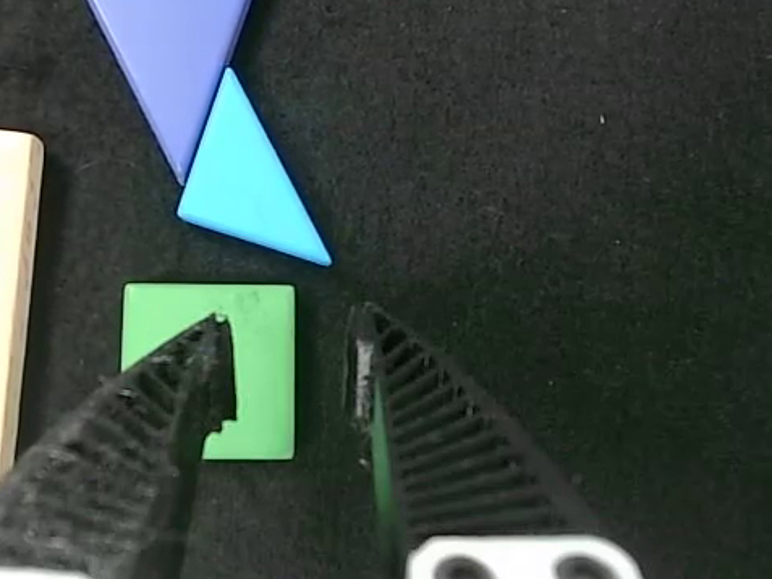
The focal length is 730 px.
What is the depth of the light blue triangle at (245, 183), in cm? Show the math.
Real span ≈ 2.5 cm
Edge pixels: (179, 217), (283, 164)
Apparent span = sqrt((283 - 179)^2 + (217 - 164)^2) = 117 px
Distance from the camera = focal length * real span / apparent span = 730 * 2.5 / 117 = 15.6 cm
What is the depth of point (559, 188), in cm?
17.0
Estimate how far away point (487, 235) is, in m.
0.168
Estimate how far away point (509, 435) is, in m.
0.098
